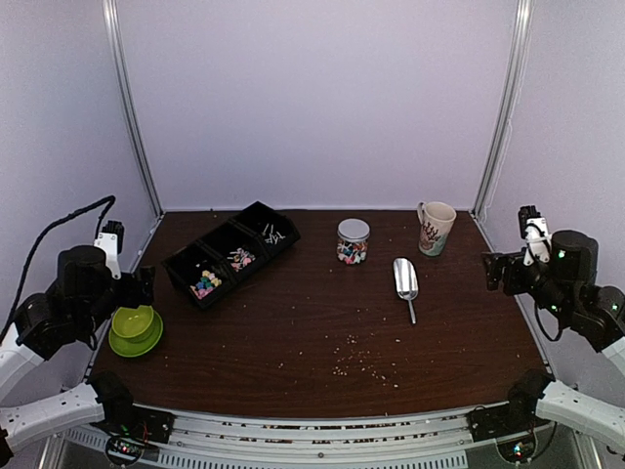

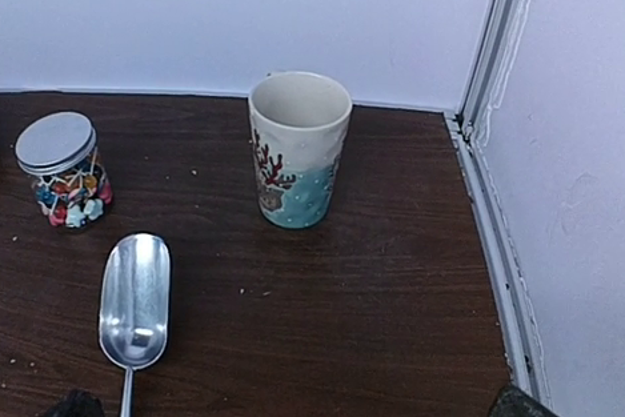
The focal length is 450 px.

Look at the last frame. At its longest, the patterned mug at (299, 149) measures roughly 15.6cm.
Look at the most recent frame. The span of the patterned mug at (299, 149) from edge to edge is 8.0cm.
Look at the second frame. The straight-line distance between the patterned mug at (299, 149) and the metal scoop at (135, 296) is 18.4cm.
